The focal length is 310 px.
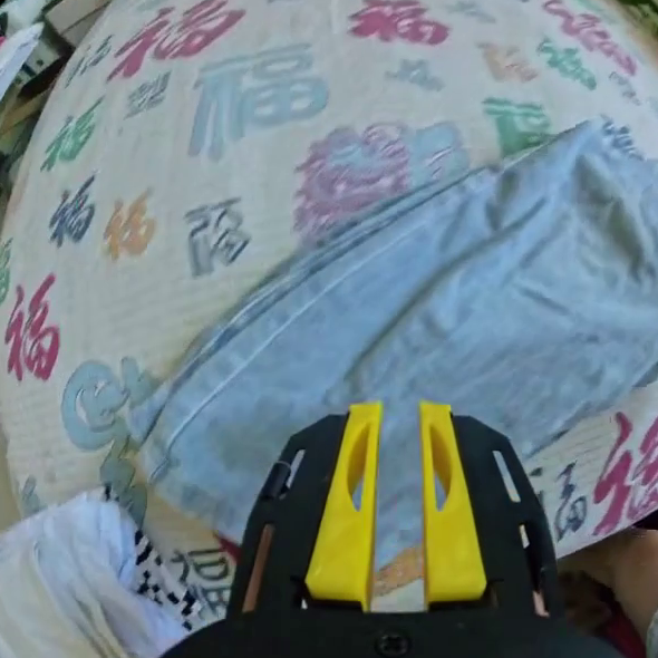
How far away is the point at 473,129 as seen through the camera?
0.308 meters

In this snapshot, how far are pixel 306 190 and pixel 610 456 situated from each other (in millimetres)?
481

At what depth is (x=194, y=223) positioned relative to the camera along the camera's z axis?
312mm

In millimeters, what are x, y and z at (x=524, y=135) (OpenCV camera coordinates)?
(219, -256, 305)

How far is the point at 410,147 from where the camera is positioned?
1.015 ft

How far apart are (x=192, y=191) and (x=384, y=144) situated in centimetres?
20.4

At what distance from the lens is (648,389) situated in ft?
0.888

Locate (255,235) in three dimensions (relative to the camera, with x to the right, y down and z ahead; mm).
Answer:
(-73, -92, 308)

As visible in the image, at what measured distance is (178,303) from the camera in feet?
1.010

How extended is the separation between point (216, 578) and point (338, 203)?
0.416 m

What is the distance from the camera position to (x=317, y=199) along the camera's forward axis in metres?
0.308

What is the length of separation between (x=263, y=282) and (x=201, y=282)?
65mm

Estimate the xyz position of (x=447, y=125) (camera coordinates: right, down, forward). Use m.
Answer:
(0.119, -0.242, 0.310)

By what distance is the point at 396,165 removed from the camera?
0.308 m

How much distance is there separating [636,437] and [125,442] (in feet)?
2.102

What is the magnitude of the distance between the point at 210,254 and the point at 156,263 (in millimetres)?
62

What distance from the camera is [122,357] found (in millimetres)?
308

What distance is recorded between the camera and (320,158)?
31.2 centimetres
